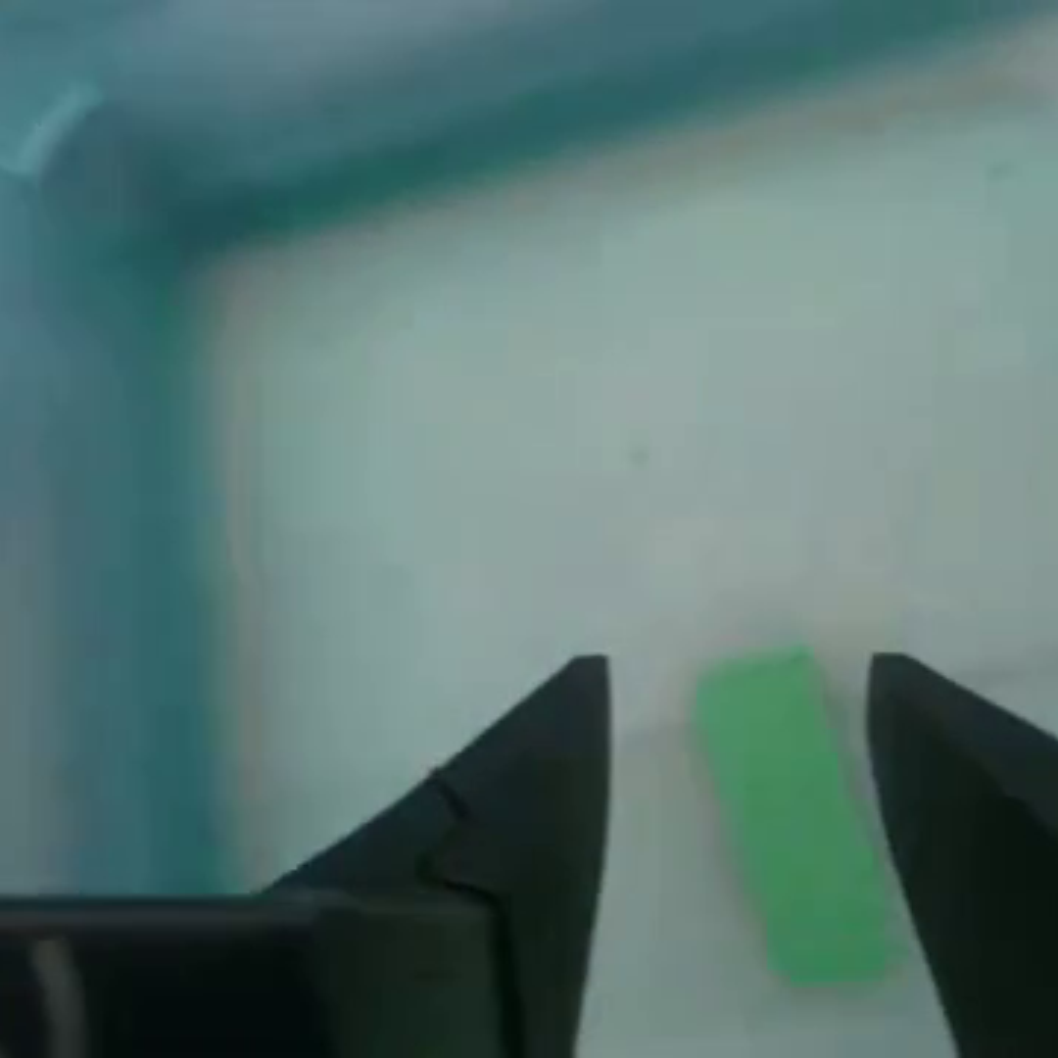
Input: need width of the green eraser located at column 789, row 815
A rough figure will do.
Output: 0.02 m
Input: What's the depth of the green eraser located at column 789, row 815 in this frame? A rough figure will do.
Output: 0.15 m
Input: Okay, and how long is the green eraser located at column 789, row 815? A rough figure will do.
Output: 0.05 m
